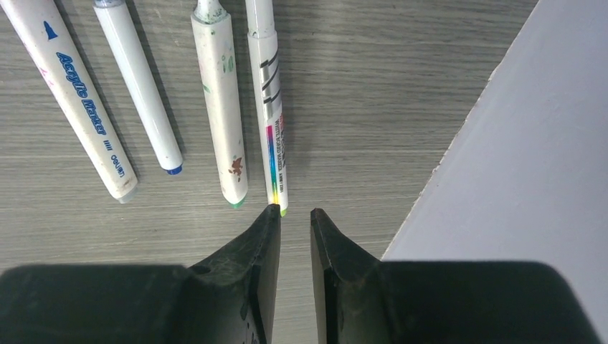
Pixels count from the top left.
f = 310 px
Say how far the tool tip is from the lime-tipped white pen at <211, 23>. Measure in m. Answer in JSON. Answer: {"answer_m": 0.088}
